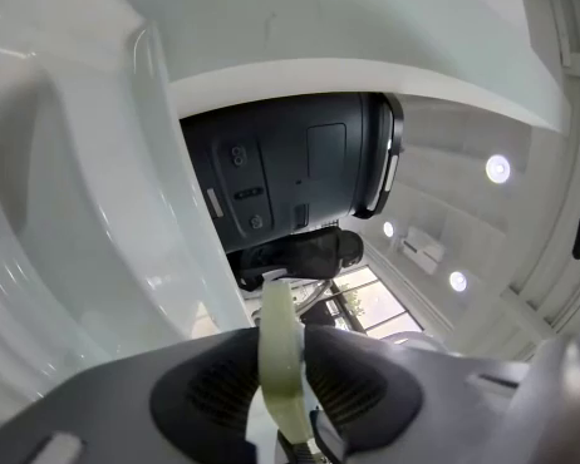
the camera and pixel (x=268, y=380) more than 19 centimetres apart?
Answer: Nope
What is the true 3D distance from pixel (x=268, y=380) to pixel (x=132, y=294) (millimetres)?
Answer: 97
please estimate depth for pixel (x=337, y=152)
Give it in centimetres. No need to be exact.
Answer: 54
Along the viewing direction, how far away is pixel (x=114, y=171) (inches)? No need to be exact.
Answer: 3
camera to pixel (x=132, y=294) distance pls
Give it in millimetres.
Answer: 93
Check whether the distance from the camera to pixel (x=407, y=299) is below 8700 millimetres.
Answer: Yep
